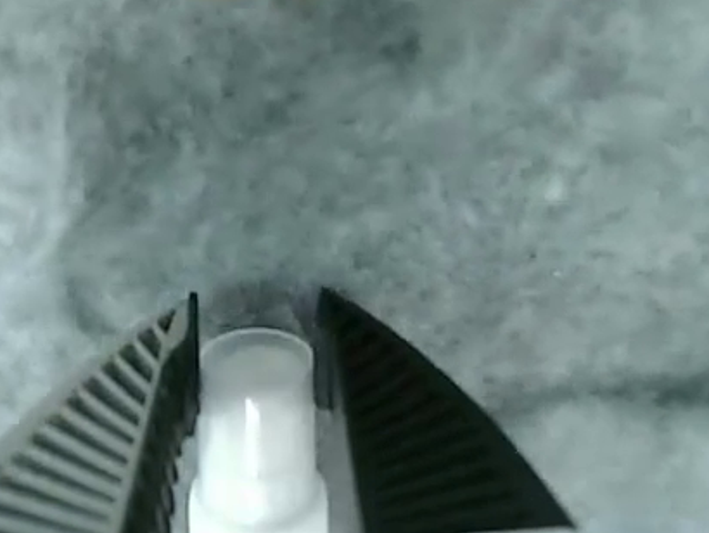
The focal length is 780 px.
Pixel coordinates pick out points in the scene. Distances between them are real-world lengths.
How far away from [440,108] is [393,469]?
5.7cm

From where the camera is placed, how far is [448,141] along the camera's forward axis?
12.5 centimetres

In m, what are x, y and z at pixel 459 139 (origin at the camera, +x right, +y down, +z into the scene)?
(0.017, -0.020, 0.125)

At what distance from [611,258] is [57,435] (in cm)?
9.0

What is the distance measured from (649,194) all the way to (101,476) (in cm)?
9.3

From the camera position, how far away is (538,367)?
0.141m

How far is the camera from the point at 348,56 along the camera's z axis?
11.9 cm

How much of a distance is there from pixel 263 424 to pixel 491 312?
0.044m

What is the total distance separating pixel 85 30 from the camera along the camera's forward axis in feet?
0.378

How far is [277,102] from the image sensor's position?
121mm

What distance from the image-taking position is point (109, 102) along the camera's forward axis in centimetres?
12.0

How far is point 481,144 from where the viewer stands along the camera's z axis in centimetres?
12.5

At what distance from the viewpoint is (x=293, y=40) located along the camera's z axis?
0.117m

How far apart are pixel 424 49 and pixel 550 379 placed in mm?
63

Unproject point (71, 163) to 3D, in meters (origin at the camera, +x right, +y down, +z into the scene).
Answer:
(-0.046, -0.017, 0.124)

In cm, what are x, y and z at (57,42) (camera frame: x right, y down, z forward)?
(-4.5, -3.4, 11.6)

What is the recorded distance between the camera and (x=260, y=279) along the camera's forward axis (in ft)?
0.439

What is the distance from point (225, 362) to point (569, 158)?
6.4 centimetres
